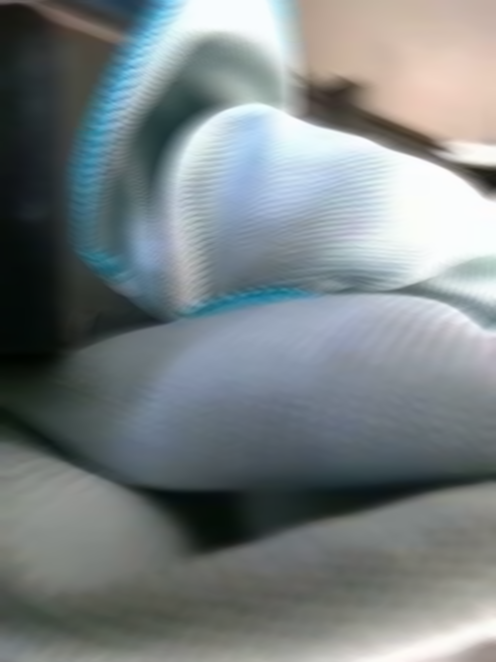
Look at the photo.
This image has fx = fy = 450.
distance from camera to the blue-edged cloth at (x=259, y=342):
69 millimetres
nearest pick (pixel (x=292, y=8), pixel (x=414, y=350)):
Pixel (x=414, y=350)
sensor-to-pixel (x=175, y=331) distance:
77 millimetres
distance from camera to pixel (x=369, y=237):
91 millimetres
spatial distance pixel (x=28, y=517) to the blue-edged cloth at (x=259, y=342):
39 millimetres
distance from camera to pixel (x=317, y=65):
1336 millimetres
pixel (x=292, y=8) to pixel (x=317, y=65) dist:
163 millimetres
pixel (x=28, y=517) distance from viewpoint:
43 millimetres
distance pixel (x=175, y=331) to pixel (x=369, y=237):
44 millimetres
